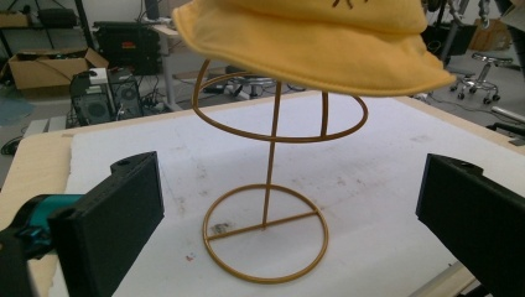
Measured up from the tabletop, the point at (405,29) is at 10.0 inches.
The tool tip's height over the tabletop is 8.2 inches.
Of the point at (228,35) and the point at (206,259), the point at (228,35) is higher.
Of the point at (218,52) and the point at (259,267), the point at (218,52) is higher.
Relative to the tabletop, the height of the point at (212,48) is 9.3 inches.
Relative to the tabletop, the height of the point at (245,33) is 9.7 inches.
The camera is 10.8 inches above the tabletop.
